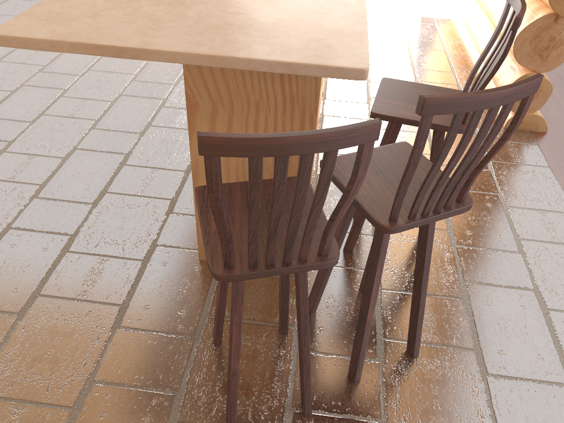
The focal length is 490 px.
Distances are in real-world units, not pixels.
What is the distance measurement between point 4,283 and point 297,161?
1548 mm

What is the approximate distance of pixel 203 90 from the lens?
1940 millimetres

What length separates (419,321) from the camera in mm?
2027

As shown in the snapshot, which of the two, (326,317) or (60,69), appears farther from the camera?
(60,69)

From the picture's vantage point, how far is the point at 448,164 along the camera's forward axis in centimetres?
140

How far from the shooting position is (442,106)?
1.21 metres

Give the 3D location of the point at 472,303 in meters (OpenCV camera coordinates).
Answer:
(0.95, 0.45, 2.42)

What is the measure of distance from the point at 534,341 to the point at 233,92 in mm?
1763

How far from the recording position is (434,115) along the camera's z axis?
210 centimetres

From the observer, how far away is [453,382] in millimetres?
2074

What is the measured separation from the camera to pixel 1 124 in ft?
11.5

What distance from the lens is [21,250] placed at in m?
2.55

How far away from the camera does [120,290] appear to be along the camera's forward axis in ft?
7.79

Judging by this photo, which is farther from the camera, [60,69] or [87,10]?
[60,69]

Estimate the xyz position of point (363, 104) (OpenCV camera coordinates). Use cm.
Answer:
(67, -88, 402)

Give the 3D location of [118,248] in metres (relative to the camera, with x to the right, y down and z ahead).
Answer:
(-0.87, 0.19, 2.60)

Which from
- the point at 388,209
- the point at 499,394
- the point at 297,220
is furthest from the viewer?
the point at 499,394

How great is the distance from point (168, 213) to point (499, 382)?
189cm

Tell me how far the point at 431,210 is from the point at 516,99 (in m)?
0.44

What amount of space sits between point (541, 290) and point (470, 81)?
1145 mm

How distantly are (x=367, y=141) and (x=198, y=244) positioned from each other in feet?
5.12

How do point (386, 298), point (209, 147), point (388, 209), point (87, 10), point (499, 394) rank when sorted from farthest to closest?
point (386, 298), point (499, 394), point (87, 10), point (388, 209), point (209, 147)

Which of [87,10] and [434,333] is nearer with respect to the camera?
[87,10]
